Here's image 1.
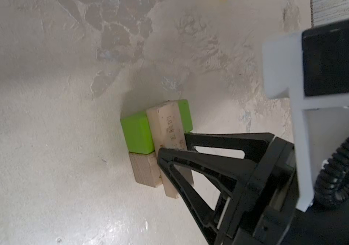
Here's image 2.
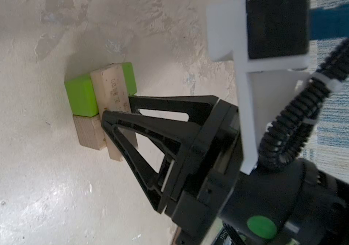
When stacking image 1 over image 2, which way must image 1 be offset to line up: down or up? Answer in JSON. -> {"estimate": "up"}
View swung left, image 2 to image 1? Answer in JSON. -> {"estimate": "yes"}
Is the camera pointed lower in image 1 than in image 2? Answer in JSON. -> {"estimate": "no"}
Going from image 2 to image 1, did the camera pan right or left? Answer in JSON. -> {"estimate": "left"}
